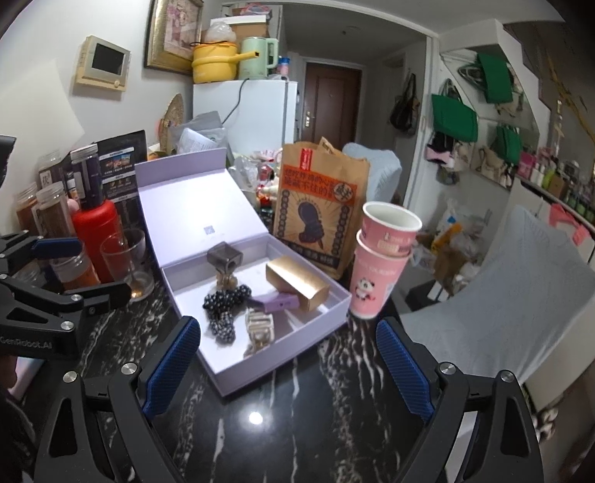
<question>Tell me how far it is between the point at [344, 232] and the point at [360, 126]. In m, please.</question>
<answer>3.79</answer>
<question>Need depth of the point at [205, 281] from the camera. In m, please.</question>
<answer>0.42</answer>
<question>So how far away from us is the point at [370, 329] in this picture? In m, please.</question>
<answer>0.36</answer>
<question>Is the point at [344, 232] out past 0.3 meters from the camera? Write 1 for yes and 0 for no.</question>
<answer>1</answer>
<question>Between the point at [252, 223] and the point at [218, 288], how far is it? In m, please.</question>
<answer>0.15</answer>
